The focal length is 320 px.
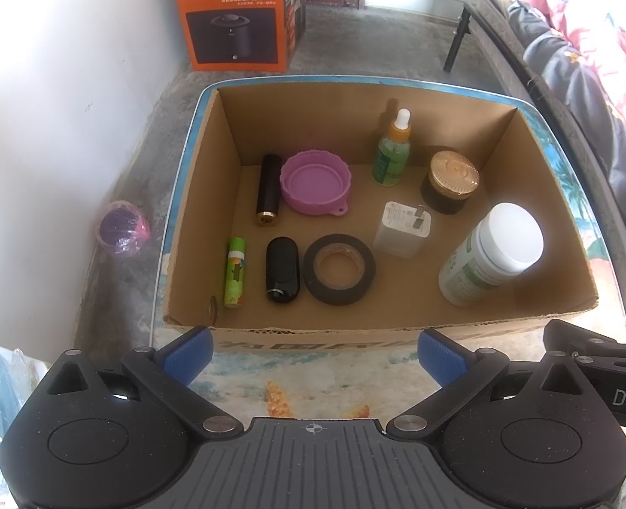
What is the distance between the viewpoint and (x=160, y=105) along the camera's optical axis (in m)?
1.03

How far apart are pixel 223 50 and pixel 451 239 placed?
1172mm

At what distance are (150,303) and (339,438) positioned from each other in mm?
799

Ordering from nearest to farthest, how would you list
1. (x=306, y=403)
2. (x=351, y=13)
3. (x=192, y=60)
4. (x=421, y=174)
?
(x=306, y=403) < (x=421, y=174) < (x=192, y=60) < (x=351, y=13)

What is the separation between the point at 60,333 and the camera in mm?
618

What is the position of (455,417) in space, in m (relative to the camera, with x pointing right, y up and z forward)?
(0.033, -0.037, 0.062)

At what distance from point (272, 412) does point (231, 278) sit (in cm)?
11.7

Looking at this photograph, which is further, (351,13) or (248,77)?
(351,13)

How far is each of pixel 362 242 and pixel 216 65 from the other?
1.19m

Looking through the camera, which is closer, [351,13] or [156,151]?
[156,151]

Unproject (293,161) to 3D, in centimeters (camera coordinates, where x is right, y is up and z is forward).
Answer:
(-1.9, 9.3, 31.4)

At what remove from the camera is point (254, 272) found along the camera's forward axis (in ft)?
0.93

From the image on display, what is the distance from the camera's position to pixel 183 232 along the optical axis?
185mm

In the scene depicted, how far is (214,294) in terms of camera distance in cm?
24.5

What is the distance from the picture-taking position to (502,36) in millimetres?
703

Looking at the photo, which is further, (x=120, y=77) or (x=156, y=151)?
(x=156, y=151)

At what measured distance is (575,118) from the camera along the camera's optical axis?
426 millimetres

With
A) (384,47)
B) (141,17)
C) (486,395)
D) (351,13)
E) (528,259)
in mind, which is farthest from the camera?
(351,13)

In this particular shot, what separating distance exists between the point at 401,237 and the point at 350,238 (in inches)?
1.84

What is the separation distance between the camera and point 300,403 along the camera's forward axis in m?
0.24

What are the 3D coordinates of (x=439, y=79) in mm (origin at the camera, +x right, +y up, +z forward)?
(531, 735, 1135)

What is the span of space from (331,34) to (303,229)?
1.40m

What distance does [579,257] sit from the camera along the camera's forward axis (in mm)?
186
